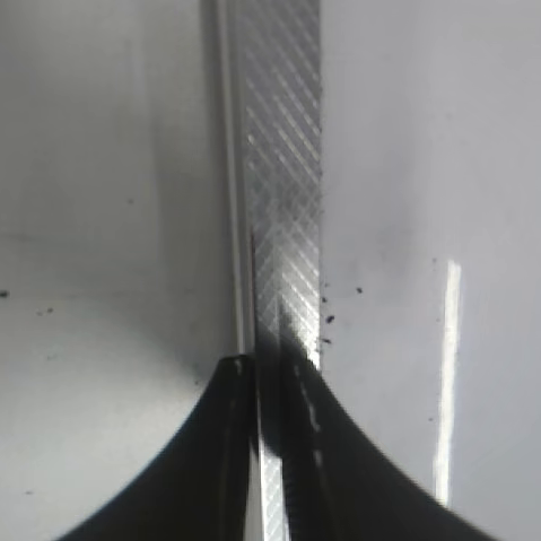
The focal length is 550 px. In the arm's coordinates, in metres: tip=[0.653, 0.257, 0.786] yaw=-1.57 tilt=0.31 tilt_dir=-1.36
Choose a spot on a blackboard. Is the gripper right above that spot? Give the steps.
Blackboard: pixel (450, 226)
Going straight down, the gripper lands at: (244, 390)
Offset right in the picture: about 0.048 m
Offset up in the picture: about 0.037 m
Picture right, in the arm's axes = (cos(yaw), sin(yaw)) = (cos(-1.57), sin(-1.57)) = (0.001, -1.000)
Picture up, in the arm's axes = (-sin(yaw), cos(yaw)) = (1.000, 0.001)
Move = offset right * picture right + offset up * picture up = 0.048 * (0.001, -1.000) + 0.037 * (1.000, 0.001) = (0.037, -0.048) m
Target = tip + move = (0.653, 0.257) + (0.037, -0.048) = (0.690, 0.209) m
Length of the move = sqrt(0.037^2 + (-0.048)^2) = 0.061 m
Lined up (within 0.02 m)? 0.061 >= 0.02, so no
